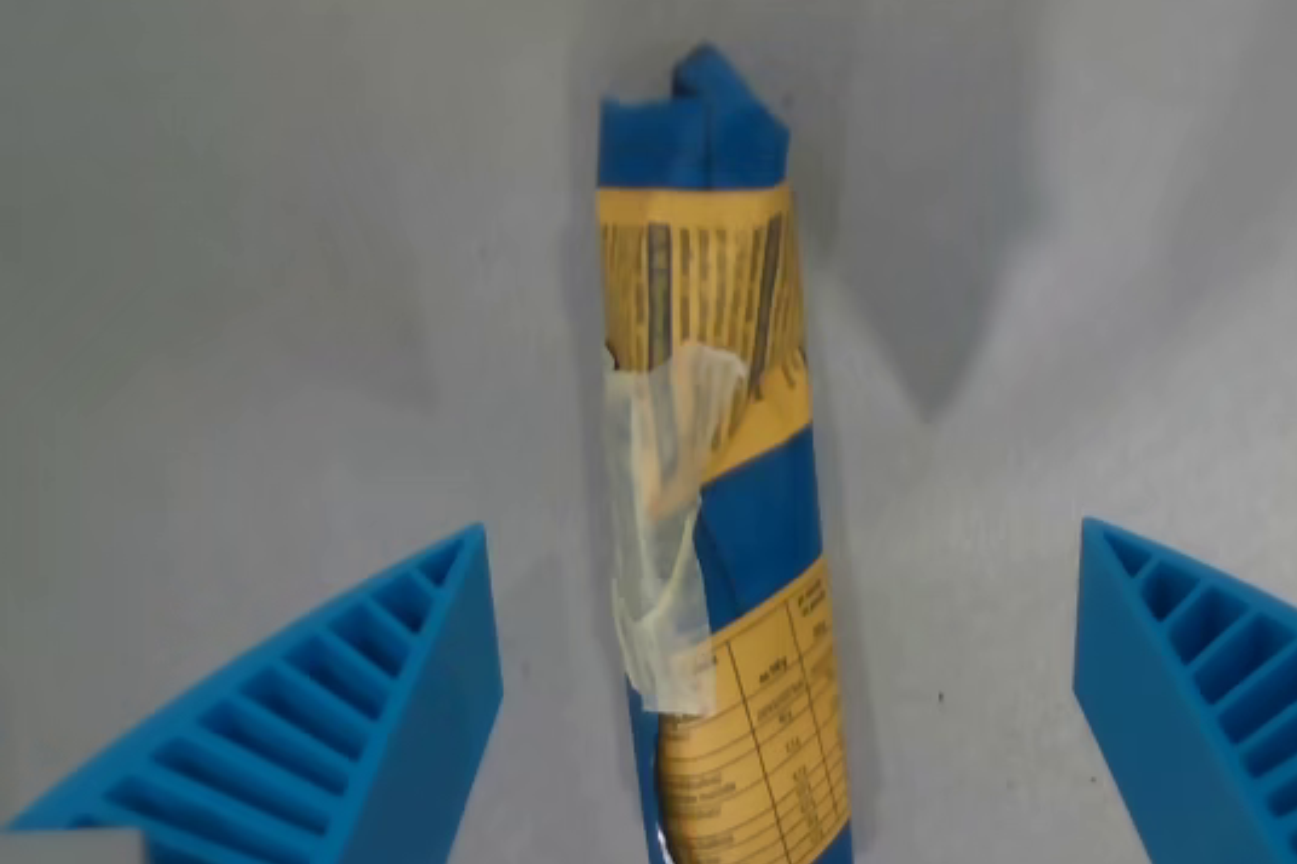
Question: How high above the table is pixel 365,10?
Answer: 0.0 cm

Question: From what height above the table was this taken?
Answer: 23.6 cm

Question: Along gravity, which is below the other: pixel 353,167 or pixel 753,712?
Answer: Pixel 353,167

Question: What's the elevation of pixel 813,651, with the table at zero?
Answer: 1.7 cm

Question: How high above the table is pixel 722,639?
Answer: 3.1 cm

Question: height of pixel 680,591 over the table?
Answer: 3.4 cm

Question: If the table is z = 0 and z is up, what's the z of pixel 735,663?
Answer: 3.1 cm

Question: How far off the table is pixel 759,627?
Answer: 2.6 cm

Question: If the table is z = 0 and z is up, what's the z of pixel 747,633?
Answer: 2.8 cm

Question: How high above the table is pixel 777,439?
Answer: 1.6 cm

